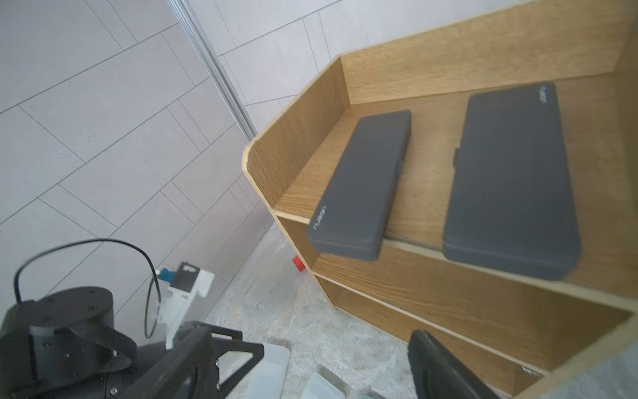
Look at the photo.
Distance from the claw tips to the grey case seen at column 344, row 231 is estimated at 0.114 metres.
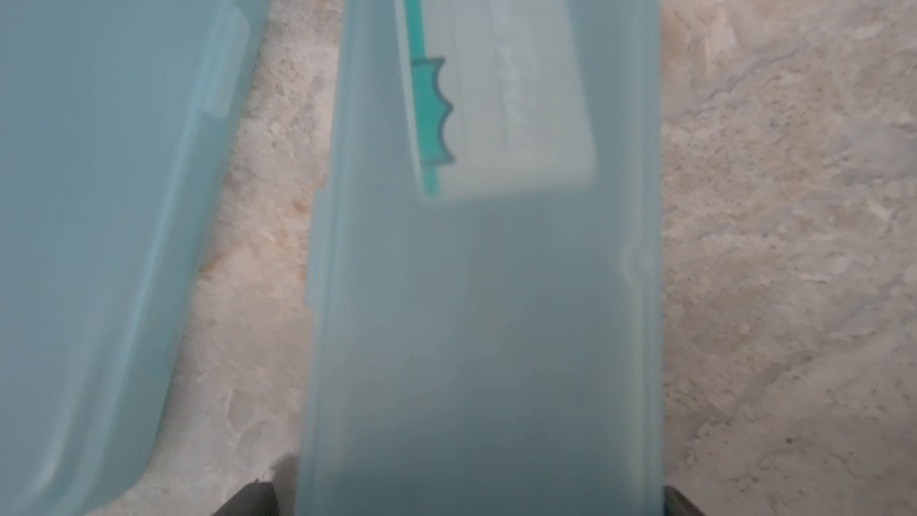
Distance from the claw tips to the teal case seen at column 439, row 269 is estimated at 0.050 metres.
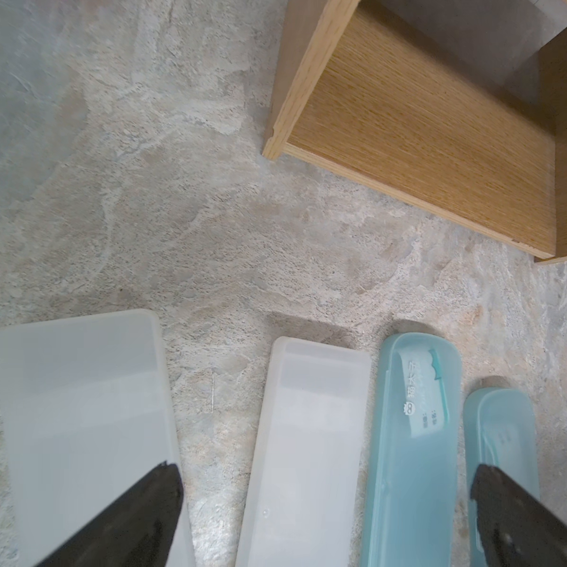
Distance from the claw tips to the teal case seen at column 411, row 487 is estimated at 0.178 metres.
